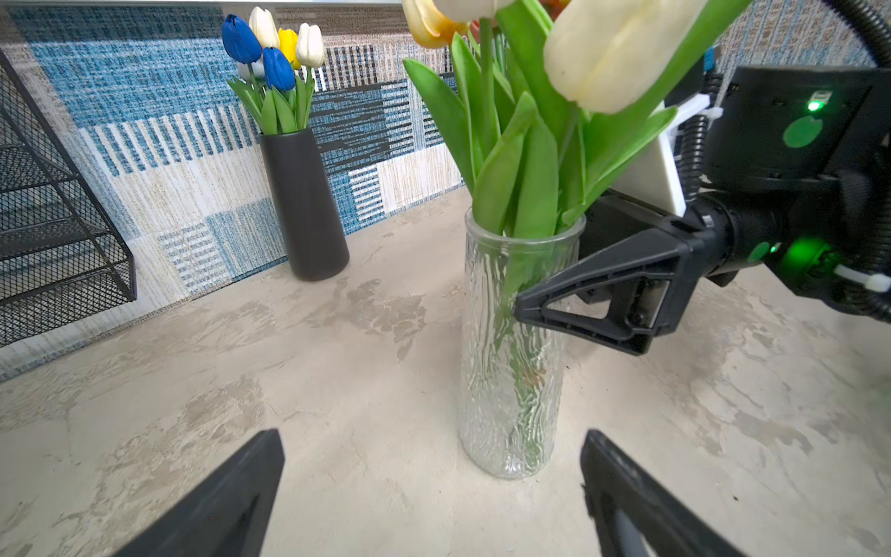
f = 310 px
From the image, the width of the black vase is estimated at 8 centimetres.
Looking at the white tulip at (x=614, y=41) and the blue tulip at (x=280, y=72), the camera sits closer to the white tulip.
The depth of the black vase is 48 centimetres.
